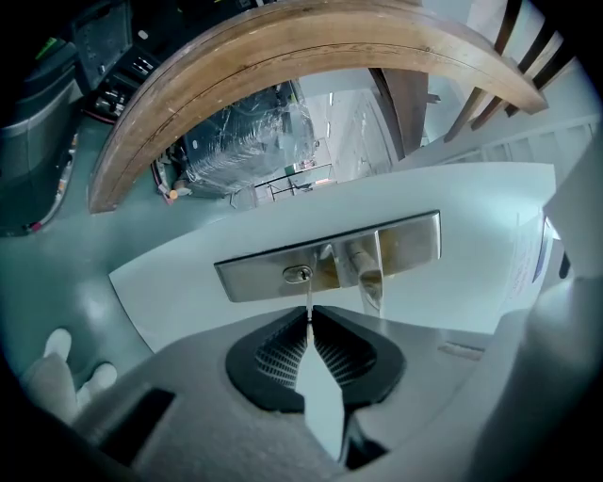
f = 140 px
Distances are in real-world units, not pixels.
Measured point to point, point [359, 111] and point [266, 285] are 348.9 centimeters apart.
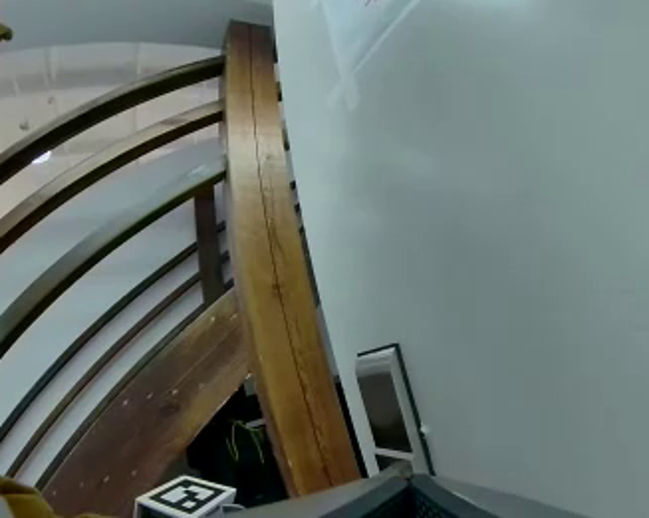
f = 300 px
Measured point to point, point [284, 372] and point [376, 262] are 45.3 centimeters apart.
